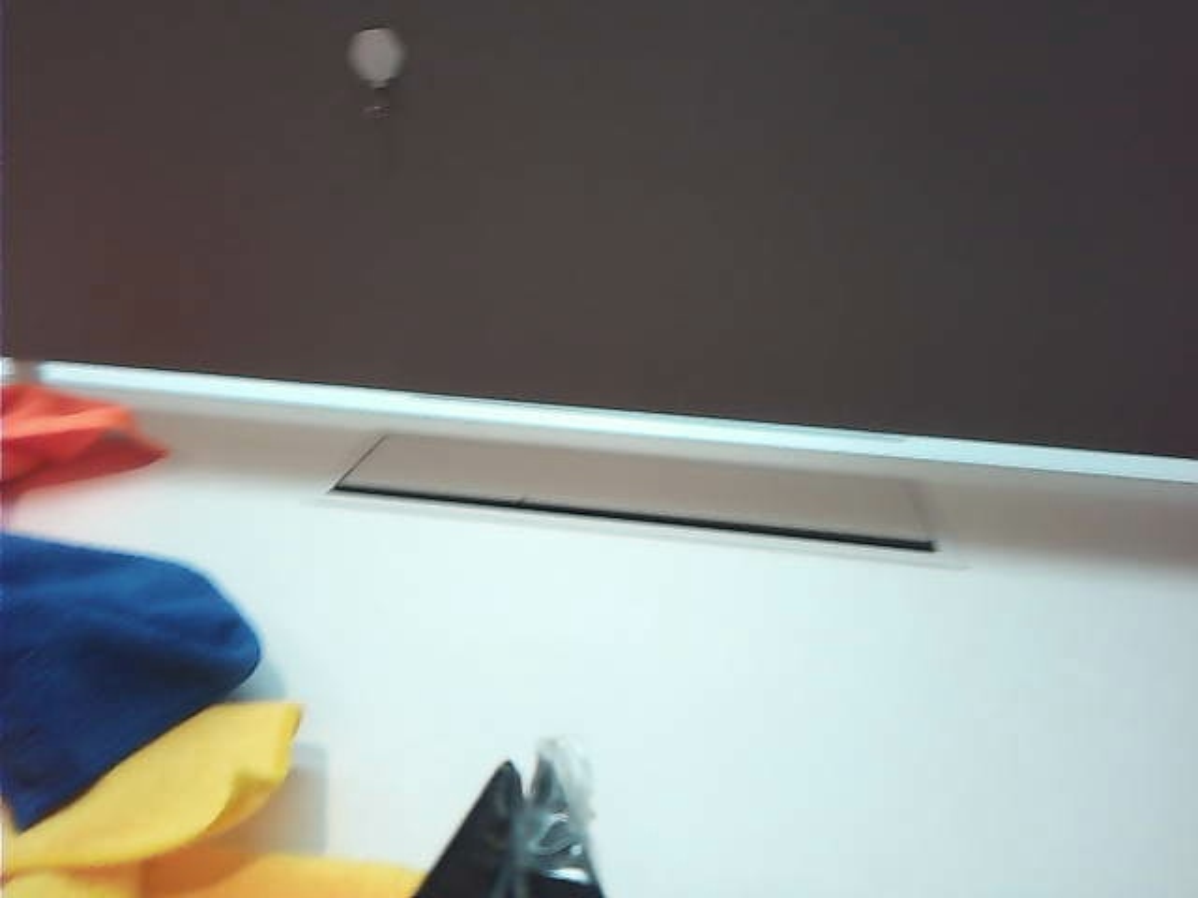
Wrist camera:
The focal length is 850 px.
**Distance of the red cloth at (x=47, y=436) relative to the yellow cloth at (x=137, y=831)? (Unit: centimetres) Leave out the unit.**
34.9

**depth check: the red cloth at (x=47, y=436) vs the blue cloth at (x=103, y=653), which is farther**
red cloth

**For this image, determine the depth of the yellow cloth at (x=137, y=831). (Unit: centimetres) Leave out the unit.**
25.5

